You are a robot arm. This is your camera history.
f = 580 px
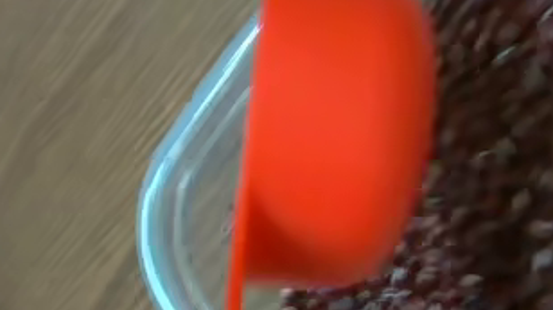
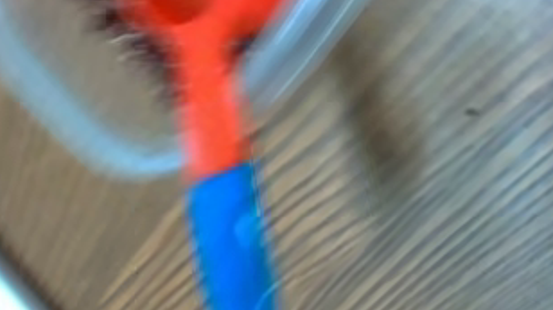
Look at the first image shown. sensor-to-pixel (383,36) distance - 10.0 centimetres.
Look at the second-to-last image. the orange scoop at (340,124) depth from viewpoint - 9.5 centimetres.
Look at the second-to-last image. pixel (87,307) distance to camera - 30.2 centimetres.
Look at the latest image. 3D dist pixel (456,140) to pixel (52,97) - 14.0 centimetres.
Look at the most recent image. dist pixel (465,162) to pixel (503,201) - 1.9 centimetres.
